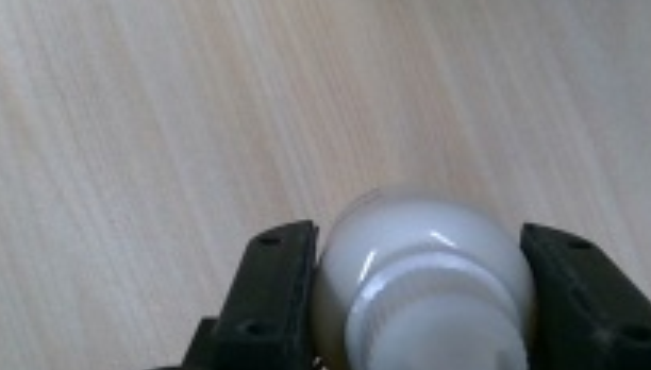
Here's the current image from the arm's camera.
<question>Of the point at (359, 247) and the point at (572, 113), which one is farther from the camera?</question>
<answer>The point at (572, 113)</answer>
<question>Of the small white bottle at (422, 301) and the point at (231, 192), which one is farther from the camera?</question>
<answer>The point at (231, 192)</answer>
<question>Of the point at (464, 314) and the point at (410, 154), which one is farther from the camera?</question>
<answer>The point at (410, 154)</answer>
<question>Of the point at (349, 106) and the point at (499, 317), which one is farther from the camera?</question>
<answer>The point at (349, 106)</answer>
